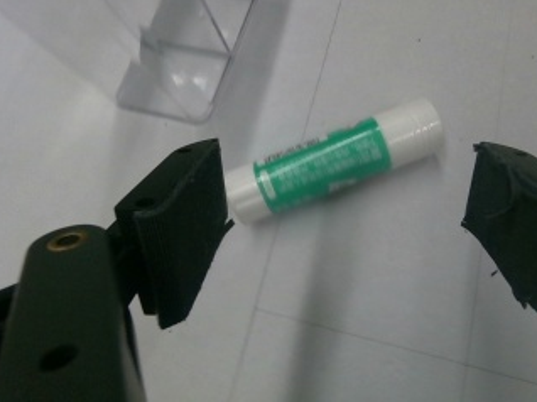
Point to the green label.
[333, 157]
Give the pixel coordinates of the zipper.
I can't see the zipper here.
